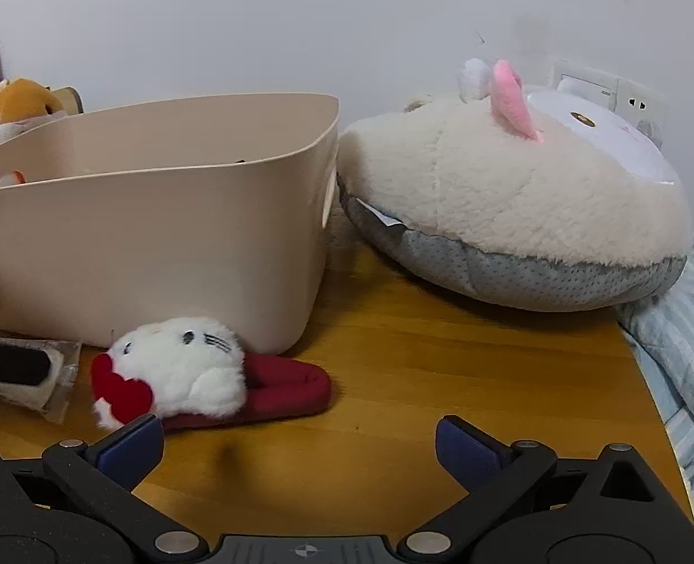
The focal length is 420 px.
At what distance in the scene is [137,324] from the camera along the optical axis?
0.203m

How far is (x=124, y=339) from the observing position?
0.180m

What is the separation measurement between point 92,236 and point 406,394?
17.6 centimetres

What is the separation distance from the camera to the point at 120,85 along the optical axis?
47.5 cm

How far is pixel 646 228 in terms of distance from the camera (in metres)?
0.203

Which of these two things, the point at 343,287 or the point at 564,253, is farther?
the point at 343,287

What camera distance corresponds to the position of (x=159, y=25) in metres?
0.430

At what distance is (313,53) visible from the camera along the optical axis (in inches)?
17.48

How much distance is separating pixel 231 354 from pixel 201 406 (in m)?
0.028

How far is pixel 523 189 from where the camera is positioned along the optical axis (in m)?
0.206

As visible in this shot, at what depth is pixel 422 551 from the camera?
5.4cm

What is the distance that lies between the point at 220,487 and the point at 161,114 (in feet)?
1.020

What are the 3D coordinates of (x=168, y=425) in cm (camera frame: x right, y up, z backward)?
(-8.3, -6.7, -17.9)

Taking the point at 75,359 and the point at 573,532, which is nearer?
the point at 573,532

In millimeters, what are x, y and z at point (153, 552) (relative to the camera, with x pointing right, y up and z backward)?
(-28, -40, -49)

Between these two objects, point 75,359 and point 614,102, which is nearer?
point 75,359

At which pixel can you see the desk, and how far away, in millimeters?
[422,366], 238 millimeters

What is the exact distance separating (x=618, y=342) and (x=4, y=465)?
0.337m
